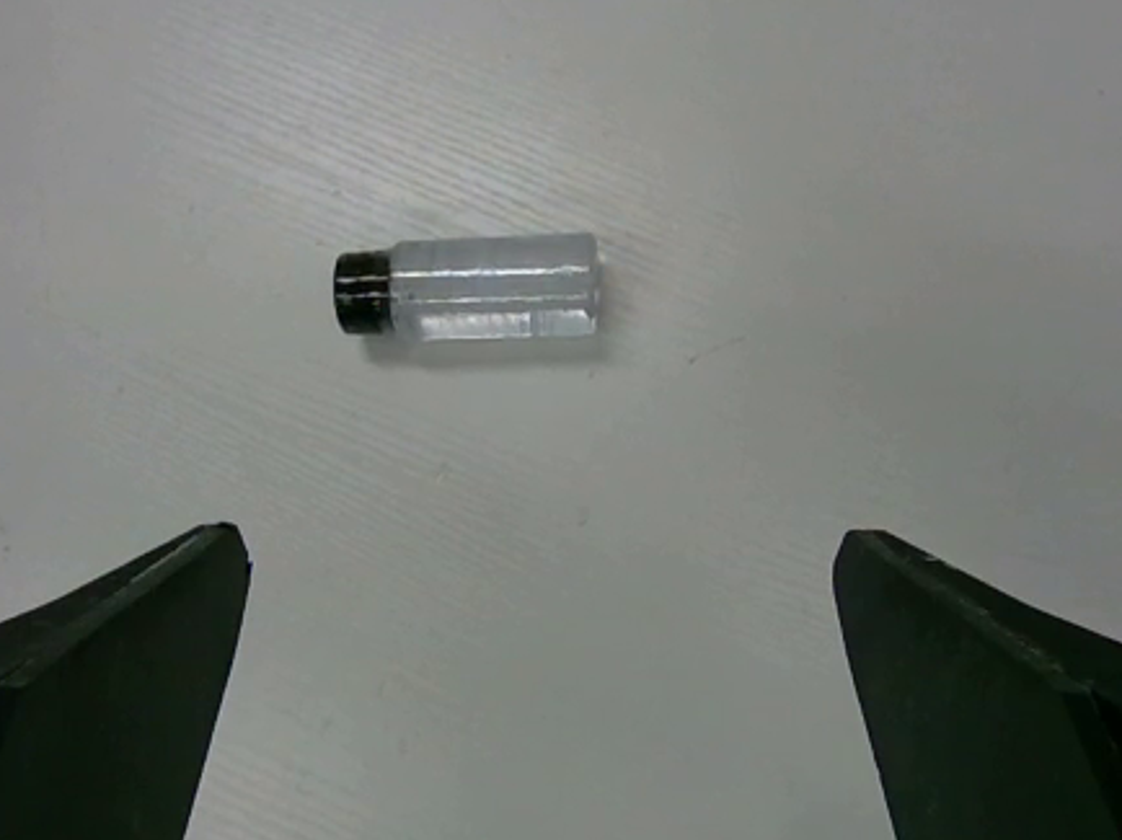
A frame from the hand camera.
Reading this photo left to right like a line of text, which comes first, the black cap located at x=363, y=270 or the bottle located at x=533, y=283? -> the black cap
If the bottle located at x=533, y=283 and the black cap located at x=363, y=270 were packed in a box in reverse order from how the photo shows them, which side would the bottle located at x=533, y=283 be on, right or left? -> left
